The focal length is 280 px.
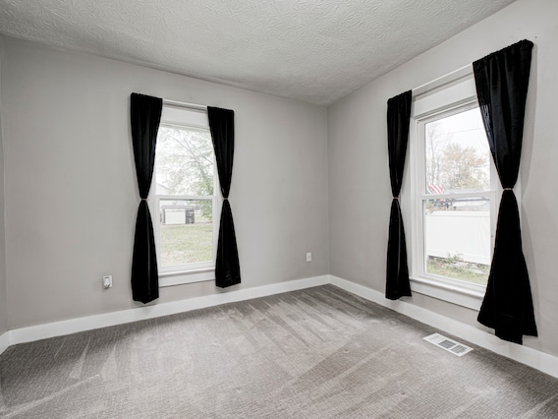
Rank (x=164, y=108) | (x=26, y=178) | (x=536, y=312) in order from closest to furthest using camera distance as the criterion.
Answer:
1. (x=536, y=312)
2. (x=26, y=178)
3. (x=164, y=108)

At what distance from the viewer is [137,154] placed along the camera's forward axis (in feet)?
9.64

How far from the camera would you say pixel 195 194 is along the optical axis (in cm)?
340

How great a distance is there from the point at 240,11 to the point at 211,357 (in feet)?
9.13

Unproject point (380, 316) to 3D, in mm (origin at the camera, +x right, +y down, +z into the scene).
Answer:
(1107, 1161, 3025)

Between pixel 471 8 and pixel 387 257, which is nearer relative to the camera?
pixel 471 8

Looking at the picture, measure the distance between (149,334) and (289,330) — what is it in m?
1.34

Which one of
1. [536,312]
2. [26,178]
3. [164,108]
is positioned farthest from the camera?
[164,108]

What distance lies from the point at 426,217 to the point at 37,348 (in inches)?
153

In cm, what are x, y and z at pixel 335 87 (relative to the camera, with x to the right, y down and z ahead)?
(74, -159, 362)

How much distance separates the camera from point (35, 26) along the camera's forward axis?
236 centimetres

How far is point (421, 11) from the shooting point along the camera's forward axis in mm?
2231

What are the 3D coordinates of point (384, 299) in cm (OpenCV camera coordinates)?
(126, 107, 331)

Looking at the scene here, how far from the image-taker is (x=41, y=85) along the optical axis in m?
2.62

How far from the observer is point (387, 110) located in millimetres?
3192

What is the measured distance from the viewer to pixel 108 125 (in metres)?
2.88

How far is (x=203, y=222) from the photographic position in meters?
3.46

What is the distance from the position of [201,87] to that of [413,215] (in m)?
2.87

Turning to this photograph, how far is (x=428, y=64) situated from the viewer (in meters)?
2.80

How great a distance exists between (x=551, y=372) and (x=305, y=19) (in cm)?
325

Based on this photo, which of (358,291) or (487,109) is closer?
(487,109)

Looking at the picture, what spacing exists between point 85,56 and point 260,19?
186cm

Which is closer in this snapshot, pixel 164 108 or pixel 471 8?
pixel 471 8
